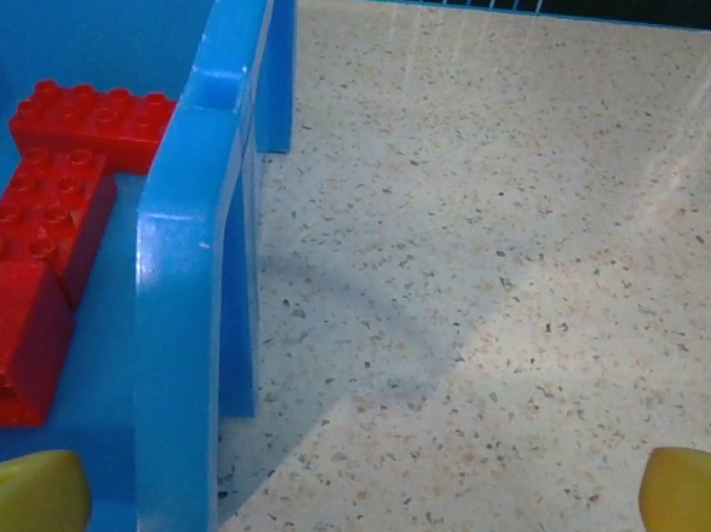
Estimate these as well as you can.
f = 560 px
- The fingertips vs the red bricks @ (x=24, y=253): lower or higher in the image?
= lower
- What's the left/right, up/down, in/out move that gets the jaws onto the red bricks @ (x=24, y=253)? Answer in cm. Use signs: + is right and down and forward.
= [-10.1, -0.4, 8.4]
